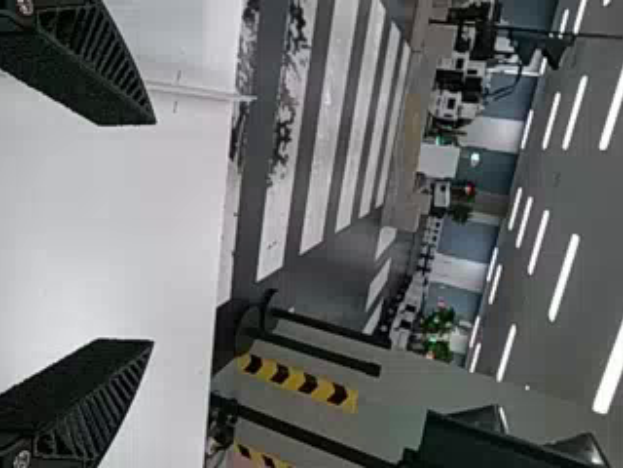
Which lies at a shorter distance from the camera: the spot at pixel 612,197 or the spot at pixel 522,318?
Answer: spot at pixel 612,197
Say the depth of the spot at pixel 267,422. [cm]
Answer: 177
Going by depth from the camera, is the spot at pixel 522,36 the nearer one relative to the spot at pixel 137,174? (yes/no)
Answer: No.
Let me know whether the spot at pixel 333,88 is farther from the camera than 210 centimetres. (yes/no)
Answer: Yes.
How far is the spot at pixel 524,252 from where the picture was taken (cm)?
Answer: 904
